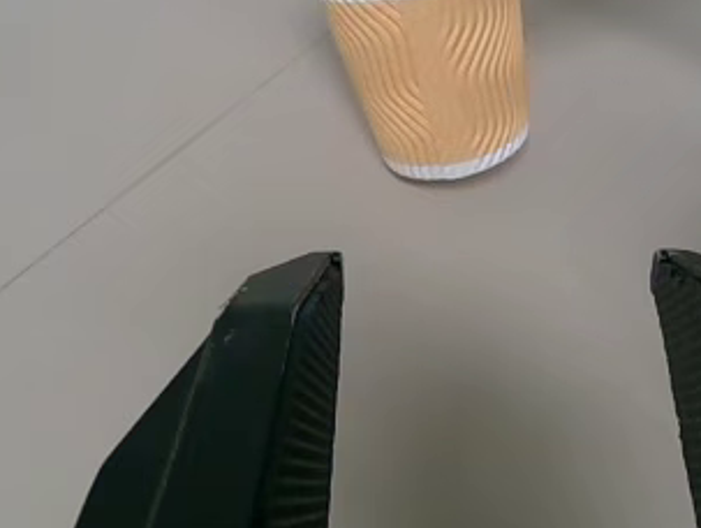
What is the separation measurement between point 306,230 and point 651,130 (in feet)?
0.431

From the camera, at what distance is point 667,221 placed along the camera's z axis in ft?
0.996

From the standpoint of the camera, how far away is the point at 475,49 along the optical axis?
0.945ft

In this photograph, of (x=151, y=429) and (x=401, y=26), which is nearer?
(x=151, y=429)

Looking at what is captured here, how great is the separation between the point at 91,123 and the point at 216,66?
57 millimetres

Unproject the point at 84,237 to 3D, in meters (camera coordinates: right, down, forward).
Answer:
(-0.097, -0.010, 0.341)

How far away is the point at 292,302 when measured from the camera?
8.1cm

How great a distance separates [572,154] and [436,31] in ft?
0.260

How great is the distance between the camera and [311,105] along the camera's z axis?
0.366 m

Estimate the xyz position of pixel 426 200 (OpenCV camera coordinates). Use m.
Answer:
(0.028, -0.023, 0.327)

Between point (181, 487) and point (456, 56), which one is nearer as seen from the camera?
point (181, 487)

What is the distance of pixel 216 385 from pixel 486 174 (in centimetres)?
26.7

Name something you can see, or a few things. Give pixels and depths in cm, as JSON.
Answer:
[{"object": "cup", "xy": [433, 47], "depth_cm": 28.4}]

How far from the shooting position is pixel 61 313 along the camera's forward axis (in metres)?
0.320

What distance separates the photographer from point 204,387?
73 mm

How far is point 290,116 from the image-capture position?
1.195 feet

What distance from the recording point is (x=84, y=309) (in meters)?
0.320
